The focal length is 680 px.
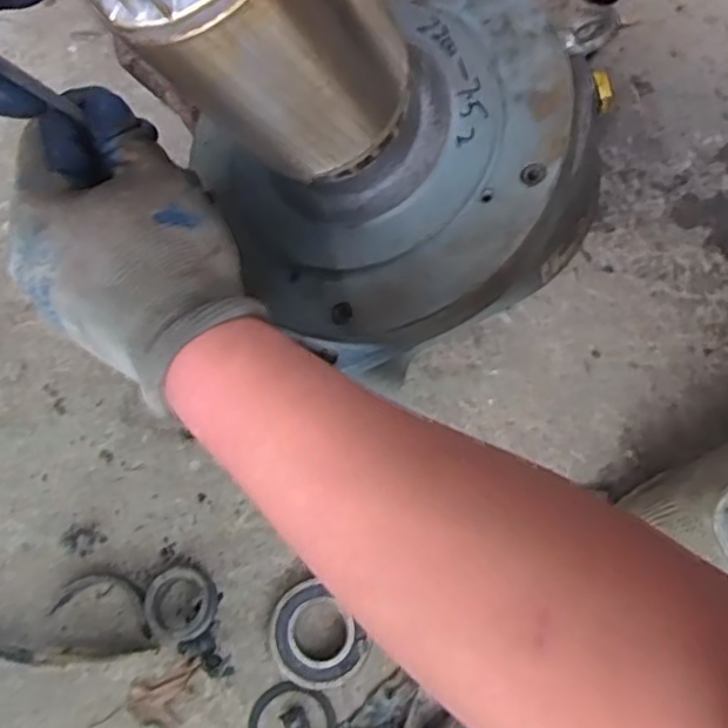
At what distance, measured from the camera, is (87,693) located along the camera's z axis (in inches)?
17.77

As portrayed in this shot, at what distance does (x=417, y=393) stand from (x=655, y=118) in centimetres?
33.3

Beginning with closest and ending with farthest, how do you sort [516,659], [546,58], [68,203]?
[516,659], [68,203], [546,58]

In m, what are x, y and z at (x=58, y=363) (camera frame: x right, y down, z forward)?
(-0.233, 0.000, 0.519)

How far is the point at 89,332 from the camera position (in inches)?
11.58

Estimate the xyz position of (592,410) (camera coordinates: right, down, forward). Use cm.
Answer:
(17.5, 3.6, 52.1)

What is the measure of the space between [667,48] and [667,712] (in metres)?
0.61

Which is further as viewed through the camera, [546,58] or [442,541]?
[546,58]

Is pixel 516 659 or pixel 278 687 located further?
pixel 278 687

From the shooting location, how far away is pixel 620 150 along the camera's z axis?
58.8 cm

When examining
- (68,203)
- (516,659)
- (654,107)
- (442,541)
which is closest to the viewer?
(516,659)

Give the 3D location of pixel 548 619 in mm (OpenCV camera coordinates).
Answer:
(53, 73, 196)

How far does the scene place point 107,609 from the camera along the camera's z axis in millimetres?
466

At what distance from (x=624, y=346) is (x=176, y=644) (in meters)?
0.40

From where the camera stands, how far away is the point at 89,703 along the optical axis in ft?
1.47

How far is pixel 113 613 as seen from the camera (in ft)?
1.53

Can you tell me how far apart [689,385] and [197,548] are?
39.2cm

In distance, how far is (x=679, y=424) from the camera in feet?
1.71

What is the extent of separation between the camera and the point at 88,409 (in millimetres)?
508

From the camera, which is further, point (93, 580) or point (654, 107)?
point (654, 107)

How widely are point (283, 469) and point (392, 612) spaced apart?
0.06 m

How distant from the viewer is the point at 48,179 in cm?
28.4

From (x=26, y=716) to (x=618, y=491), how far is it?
1.419ft
